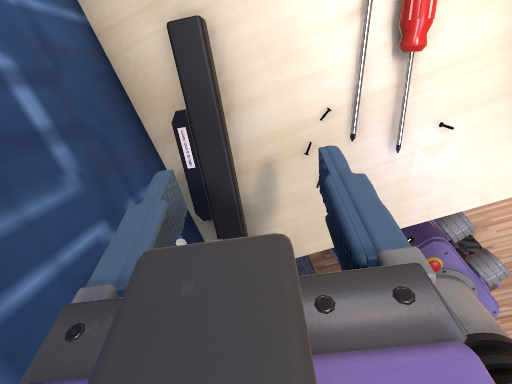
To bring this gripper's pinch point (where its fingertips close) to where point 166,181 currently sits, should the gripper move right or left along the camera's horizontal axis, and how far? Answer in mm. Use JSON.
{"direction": "left", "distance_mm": 41}

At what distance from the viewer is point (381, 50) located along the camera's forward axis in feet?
0.81

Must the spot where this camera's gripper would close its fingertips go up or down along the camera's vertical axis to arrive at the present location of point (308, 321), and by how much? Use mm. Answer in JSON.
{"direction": "down", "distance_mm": 35}

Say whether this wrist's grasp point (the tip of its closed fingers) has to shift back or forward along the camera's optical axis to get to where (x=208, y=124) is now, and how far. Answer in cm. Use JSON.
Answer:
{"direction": "forward", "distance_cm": 10.9}

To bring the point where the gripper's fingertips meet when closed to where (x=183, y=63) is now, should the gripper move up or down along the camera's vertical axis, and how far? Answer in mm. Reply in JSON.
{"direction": "up", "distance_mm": 106}

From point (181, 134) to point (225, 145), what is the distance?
4.3 cm

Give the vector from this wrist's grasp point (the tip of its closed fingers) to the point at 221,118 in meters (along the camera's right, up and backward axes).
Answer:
(-0.028, 0.062, -0.108)

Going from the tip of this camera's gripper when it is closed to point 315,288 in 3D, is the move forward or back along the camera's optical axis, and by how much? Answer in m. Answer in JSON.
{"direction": "back", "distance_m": 0.089}

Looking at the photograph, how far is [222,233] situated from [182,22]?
0.20m

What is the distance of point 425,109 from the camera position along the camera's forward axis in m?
0.26

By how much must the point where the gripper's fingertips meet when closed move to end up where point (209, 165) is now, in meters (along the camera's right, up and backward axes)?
(-0.042, 0.019, -0.124)

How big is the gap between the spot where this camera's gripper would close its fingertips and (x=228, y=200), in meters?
0.14

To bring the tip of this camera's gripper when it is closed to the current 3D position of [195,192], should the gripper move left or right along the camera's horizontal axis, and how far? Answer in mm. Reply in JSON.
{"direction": "left", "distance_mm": 58}

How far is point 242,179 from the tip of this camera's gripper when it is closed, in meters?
0.15

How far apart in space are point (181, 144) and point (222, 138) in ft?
0.14

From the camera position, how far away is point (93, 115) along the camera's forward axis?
0.756 ft

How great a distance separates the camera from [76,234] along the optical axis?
0.18 metres

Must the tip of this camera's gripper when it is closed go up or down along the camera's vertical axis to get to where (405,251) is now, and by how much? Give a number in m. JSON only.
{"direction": "down", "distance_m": 0.024}

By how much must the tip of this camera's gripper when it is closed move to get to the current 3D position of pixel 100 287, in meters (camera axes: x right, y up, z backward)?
(-0.046, -0.037, 0.067)

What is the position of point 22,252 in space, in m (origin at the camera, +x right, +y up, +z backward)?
(-0.120, -0.031, -0.146)
